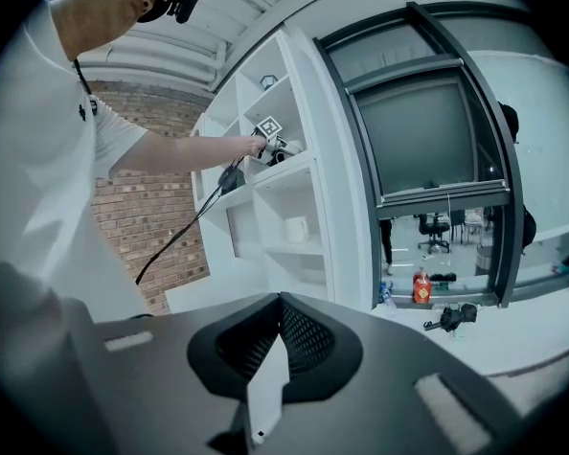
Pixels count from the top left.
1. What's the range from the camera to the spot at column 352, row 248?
Roughly 505 mm.
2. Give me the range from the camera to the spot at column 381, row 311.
That's 760 mm.
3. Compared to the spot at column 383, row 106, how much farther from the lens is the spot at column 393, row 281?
221 mm more distance.
